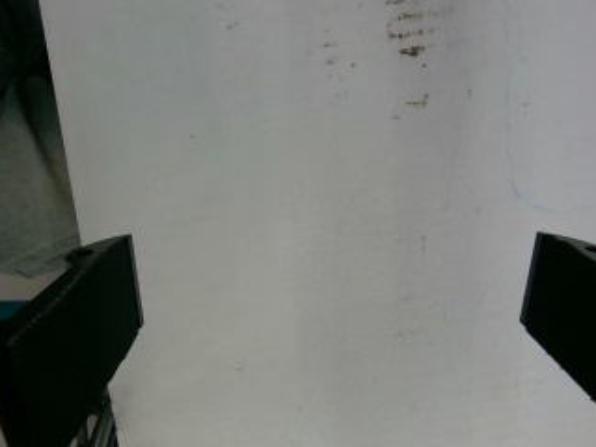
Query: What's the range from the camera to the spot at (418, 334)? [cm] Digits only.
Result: 29.5
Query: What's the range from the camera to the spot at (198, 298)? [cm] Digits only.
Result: 28.7
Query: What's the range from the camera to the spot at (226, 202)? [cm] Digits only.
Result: 27.8
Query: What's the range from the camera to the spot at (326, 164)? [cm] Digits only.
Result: 27.6
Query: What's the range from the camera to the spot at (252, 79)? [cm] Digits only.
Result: 26.6
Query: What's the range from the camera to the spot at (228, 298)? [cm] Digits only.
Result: 28.8
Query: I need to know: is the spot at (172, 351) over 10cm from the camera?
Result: Yes
